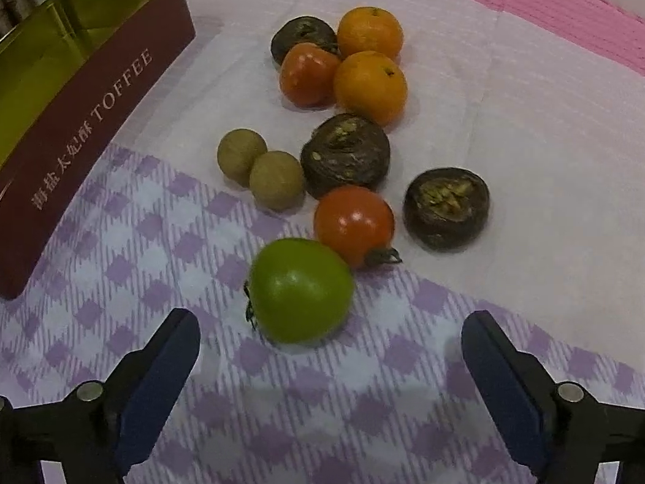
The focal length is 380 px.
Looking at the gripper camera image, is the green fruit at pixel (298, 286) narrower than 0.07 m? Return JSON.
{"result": true}

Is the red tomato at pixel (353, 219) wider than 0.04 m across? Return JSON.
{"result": false}

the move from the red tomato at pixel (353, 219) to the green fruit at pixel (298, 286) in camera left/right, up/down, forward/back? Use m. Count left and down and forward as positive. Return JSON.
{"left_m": 0.018, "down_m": 0.021, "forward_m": -0.019}

